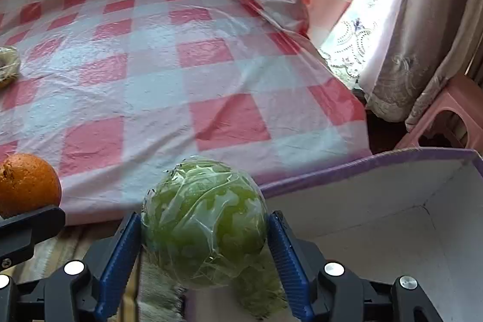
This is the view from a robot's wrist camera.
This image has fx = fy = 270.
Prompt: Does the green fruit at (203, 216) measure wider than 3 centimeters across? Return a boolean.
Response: True

